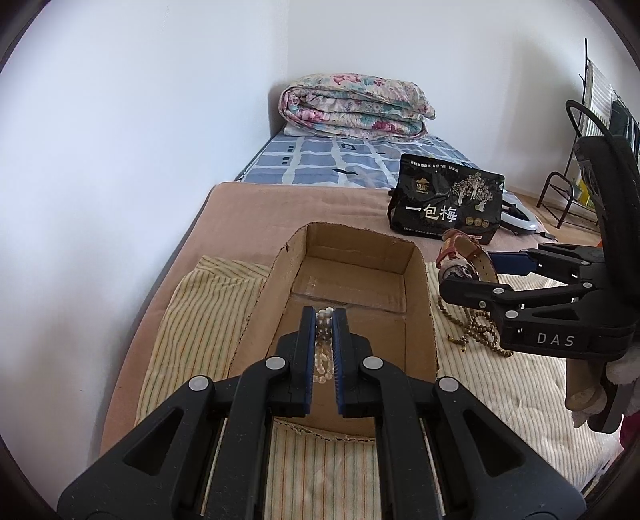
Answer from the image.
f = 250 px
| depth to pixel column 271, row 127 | 1.04 meters |
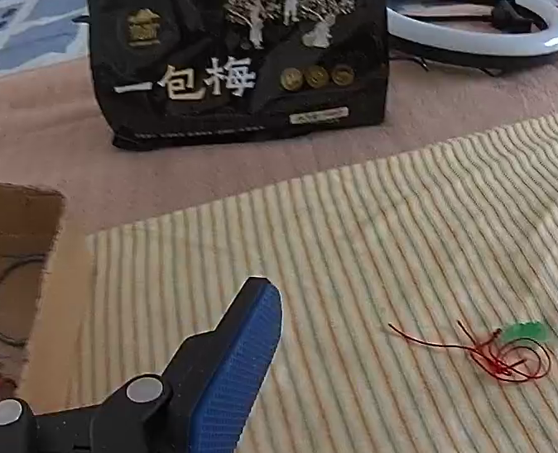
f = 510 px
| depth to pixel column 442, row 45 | 0.45 meters |
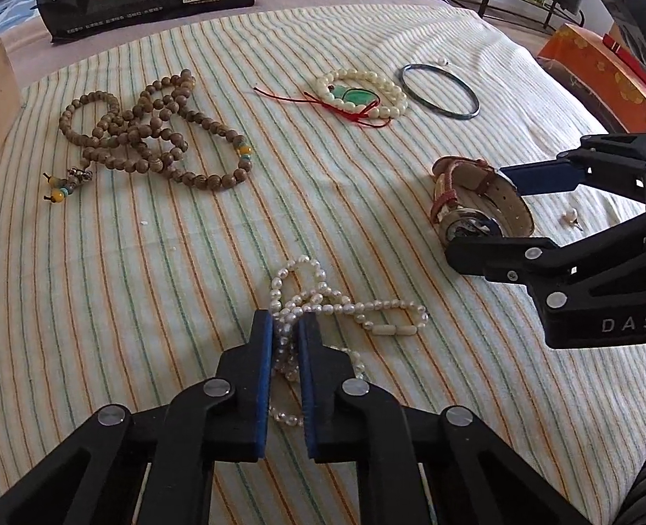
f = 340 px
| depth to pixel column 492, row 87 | 0.25 meters |
